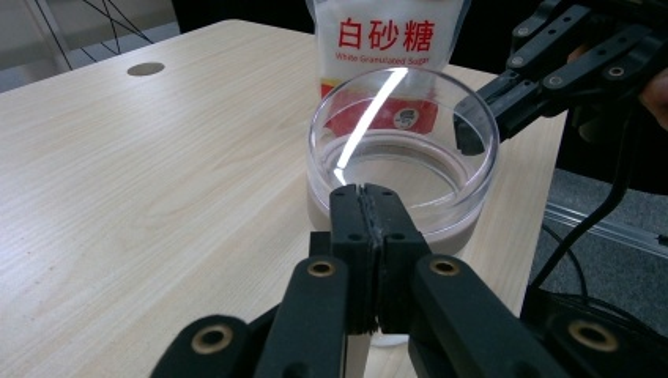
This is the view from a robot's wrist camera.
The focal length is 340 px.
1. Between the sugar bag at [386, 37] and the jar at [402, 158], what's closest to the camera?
It looks like the jar is nearer.
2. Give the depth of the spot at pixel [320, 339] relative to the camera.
The spot at pixel [320, 339] sits about 5.3 cm away.
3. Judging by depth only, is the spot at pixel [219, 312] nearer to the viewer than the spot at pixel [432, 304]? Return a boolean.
False
